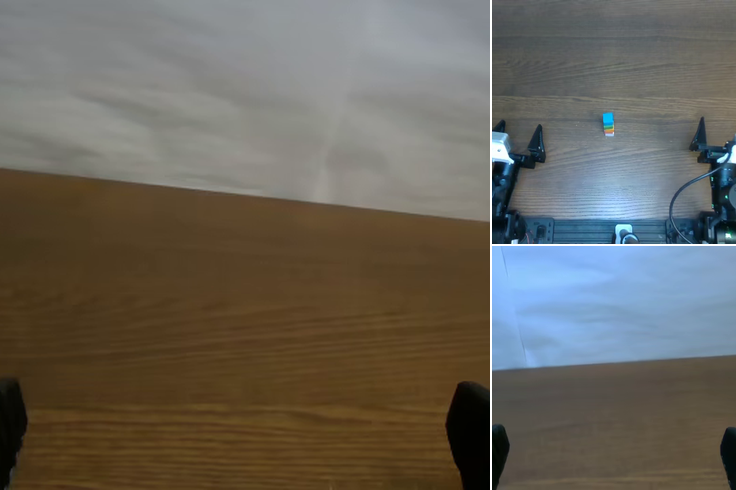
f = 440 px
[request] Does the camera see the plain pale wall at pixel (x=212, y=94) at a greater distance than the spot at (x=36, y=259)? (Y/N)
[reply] Y
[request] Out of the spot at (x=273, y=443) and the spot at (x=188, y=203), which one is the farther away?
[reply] the spot at (x=188, y=203)
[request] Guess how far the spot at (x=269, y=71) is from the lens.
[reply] approx. 0.576 m
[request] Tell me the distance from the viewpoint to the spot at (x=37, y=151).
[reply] approx. 0.578 m
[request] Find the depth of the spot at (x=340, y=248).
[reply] approx. 0.567 m
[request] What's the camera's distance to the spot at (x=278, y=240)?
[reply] approx. 0.553 m
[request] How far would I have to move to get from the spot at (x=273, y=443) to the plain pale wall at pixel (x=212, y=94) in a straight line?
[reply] approx. 0.440 m
